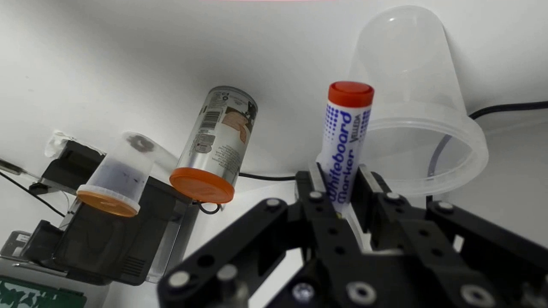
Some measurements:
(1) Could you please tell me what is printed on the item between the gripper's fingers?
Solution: It has the words "Whiteboard Marker" printed on it in blue.
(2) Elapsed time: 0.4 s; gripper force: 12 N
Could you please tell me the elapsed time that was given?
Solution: The elapsed time given is 0.4 s.
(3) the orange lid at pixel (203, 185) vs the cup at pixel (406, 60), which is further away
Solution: the orange lid
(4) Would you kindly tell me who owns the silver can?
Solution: Sorry, the photo can't show that.
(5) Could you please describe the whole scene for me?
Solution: A black gripper is holding a red-capped marker above a pale surface. A clear plastic container lies on the right, while a silver can and a smaller translucent container, both with orange ends, are on the left. Black equipment, cables and part of a green board are visible toward the lower left.
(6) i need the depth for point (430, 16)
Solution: 0.246 m from the camera.
